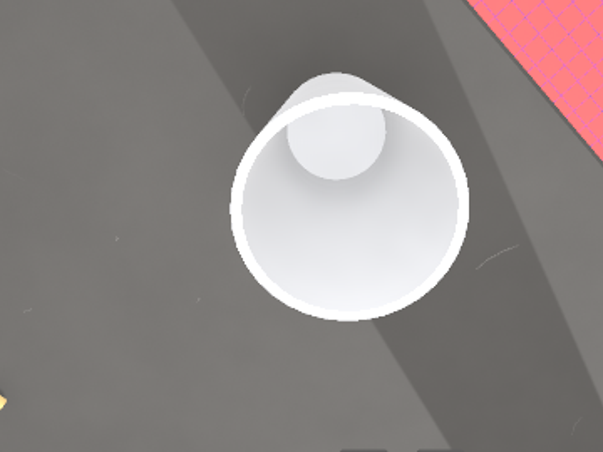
What depth does the camera see the cup seen at (349,201) at?
~11.7 inches
What depth does the camera see the spot at pixel (20,323) at?
~13.7 inches
What depth does the camera see the spot at pixel (15,385) at?
~14.1 inches
What depth does the camera see the spot at pixel (238,124) at?
~12.5 inches
What depth does the camera see the spot at pixel (553,2) at?
~40.7 inches
What depth does the camera see the spot at pixel (468,360) at?
~13.9 inches
How far off is the spot at pixel (4,183) from whoever took this picture?
~12.8 inches
